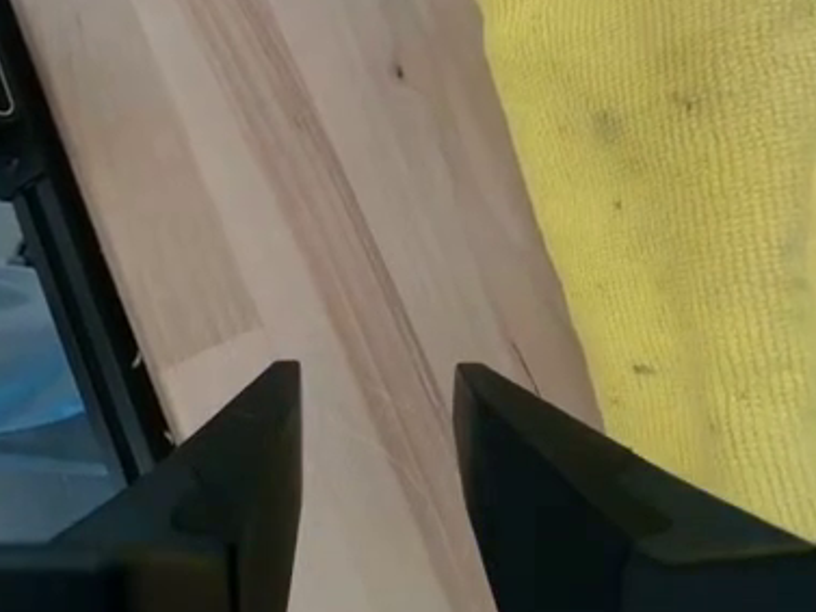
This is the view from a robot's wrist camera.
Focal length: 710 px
Query: What is the lateral distance, with direction, from the gripper tips to the yellow cloth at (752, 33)?
A. right by 7.1 cm
B. left by 7.1 cm
Result: A
Query: by how far is the yellow cloth above or below the gripper axis in the wrist cam image
A. down by 5.2 cm
B. up by 5.2 cm
Result: B
Query: If the gripper moves 3 cm in the direction it points, is it still short of the yellow cloth, or not?
A. No
B. Yes
Result: B
